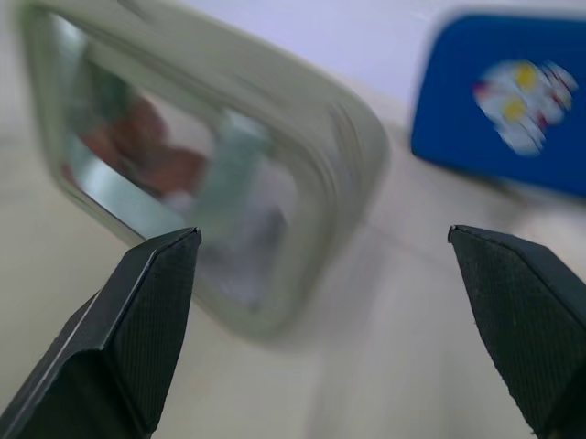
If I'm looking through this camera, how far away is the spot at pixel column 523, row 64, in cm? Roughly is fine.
approx. 39 cm
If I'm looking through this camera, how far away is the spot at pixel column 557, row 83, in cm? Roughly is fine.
approx. 38 cm
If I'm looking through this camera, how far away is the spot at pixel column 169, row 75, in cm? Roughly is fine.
approx. 17 cm
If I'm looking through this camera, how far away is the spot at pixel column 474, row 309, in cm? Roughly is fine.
approx. 9 cm
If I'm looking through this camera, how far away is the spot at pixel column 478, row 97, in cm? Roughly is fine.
approx. 42 cm
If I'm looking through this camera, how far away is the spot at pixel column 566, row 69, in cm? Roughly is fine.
approx. 37 cm
